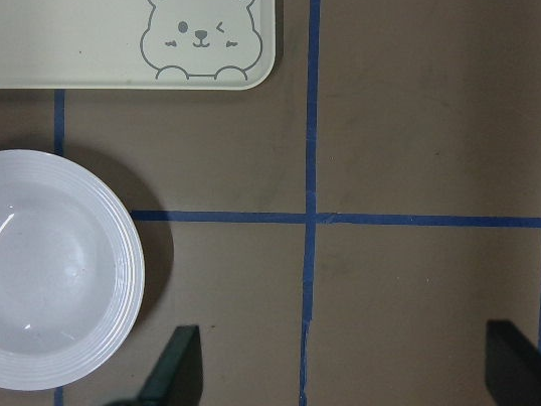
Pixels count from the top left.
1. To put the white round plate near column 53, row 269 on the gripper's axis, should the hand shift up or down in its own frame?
down
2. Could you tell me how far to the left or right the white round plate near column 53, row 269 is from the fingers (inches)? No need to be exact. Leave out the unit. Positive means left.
10
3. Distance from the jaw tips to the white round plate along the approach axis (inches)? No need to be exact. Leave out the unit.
11
